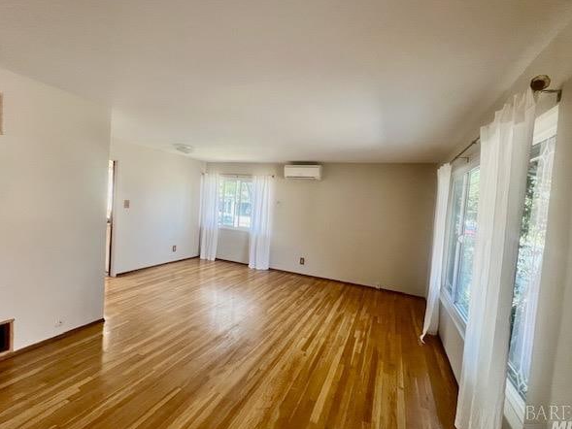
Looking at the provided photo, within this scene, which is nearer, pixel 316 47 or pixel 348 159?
pixel 316 47

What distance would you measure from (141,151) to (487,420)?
5314 millimetres

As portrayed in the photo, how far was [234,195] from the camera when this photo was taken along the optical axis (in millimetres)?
6099

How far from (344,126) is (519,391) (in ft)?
7.74

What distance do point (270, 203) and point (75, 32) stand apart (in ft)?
14.0

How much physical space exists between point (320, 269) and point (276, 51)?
4.33m

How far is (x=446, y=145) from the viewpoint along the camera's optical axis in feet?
10.3

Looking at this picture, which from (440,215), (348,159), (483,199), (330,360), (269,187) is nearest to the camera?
(483,199)

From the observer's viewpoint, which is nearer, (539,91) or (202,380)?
(539,91)

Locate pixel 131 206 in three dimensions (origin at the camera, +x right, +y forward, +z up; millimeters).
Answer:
(-2634, 4661, 142)

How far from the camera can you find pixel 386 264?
4.71m

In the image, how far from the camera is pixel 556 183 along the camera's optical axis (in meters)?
1.08

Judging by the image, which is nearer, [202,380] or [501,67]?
[501,67]

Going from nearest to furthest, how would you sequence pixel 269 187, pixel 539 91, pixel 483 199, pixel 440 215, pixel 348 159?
pixel 539 91, pixel 483 199, pixel 440 215, pixel 348 159, pixel 269 187

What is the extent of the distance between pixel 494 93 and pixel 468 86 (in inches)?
9.0

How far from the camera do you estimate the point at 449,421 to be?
1.80 m

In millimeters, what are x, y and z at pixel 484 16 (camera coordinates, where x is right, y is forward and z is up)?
(819, 1080, 815)

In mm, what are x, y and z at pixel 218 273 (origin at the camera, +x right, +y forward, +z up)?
(-1289, 5157, -1123)

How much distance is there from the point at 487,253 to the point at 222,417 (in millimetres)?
1895

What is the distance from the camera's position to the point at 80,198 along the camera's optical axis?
2597 mm

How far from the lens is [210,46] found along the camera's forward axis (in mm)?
1456

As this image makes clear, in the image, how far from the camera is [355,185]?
4.92 meters

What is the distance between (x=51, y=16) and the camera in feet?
4.34
